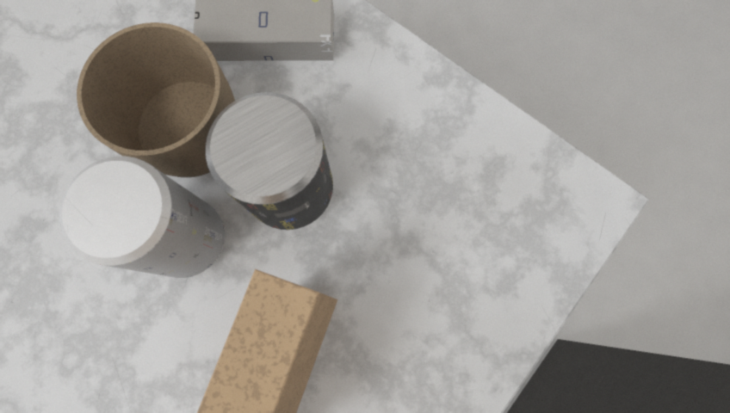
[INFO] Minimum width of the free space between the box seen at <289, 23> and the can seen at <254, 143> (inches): 3.1
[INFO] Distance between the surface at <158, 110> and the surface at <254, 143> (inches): 6.4
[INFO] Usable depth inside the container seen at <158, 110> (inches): 3.0
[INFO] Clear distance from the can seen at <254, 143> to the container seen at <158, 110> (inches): 0.6
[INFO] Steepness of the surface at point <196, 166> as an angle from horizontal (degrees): 85
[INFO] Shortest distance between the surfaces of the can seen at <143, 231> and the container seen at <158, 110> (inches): 0.4
